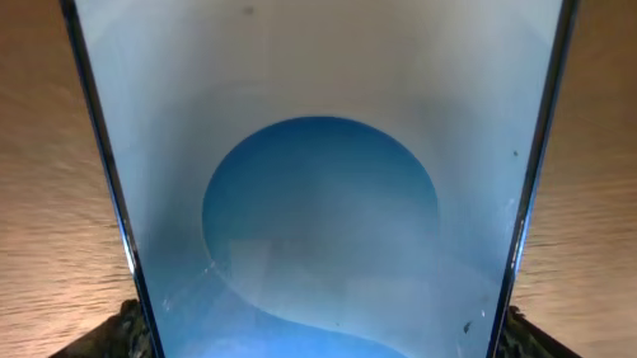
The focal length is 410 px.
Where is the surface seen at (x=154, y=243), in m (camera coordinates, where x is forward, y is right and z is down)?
(0.082, -0.032, 0.013)

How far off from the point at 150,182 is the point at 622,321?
15.5 cm

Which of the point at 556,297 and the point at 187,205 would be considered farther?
the point at 556,297

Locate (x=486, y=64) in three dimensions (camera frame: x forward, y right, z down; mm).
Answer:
(65, 27, -18)

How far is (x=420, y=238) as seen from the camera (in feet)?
0.26

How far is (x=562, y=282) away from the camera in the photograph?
5.10 inches

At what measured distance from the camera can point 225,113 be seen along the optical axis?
72mm

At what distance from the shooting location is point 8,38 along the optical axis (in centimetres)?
10.1

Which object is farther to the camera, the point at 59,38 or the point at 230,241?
the point at 59,38

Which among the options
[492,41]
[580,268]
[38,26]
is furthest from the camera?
[580,268]

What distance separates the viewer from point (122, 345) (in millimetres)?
77

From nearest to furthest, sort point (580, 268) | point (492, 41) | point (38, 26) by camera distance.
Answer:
1. point (492, 41)
2. point (38, 26)
3. point (580, 268)

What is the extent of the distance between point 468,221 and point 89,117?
0.10 m

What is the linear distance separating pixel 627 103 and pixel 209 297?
116 mm

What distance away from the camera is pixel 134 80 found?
7.1 centimetres

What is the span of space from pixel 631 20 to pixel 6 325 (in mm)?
203

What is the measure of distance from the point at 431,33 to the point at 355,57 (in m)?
0.01

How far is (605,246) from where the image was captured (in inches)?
4.89

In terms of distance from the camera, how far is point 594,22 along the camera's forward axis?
98 millimetres

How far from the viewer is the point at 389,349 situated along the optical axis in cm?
8.7

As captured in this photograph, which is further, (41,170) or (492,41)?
(41,170)

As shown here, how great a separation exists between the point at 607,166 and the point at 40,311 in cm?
17.9

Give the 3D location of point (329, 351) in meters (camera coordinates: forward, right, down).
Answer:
(0.087, 0.002, 0.036)
